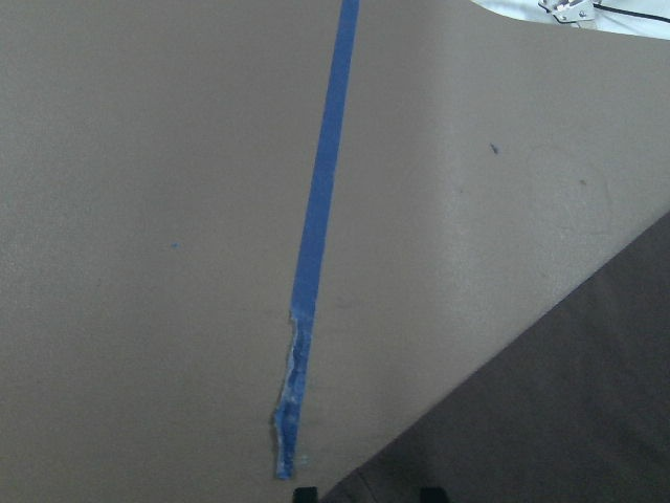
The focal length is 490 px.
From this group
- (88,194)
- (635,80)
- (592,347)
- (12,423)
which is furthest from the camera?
(635,80)

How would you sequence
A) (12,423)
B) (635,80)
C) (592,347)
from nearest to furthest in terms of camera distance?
(12,423), (592,347), (635,80)

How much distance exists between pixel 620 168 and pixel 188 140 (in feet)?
0.678

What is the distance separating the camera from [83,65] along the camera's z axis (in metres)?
0.250

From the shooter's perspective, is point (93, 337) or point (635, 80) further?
point (635, 80)

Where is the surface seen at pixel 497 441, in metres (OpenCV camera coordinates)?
(0.057, 0.065, 0.170)

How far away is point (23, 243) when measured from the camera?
19.8cm

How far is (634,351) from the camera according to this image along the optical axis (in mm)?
189

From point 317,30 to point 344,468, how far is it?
0.738ft

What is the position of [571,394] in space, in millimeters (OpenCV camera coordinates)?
(87, 52, 180)

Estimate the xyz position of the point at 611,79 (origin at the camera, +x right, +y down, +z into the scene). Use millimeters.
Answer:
(151, -96, 266)

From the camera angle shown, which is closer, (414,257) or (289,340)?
(289,340)

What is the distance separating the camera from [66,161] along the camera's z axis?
0.720 feet

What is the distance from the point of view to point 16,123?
22.9cm

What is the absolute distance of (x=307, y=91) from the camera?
249mm

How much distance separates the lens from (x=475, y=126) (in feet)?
0.796

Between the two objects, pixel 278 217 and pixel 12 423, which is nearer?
pixel 12 423

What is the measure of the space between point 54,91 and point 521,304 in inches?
9.45

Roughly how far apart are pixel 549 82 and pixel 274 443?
22.8 centimetres

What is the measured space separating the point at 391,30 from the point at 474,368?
19.3 centimetres

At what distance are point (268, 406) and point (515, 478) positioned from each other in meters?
0.088

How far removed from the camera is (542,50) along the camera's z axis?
27.4 cm

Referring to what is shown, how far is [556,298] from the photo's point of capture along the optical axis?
19.9 centimetres
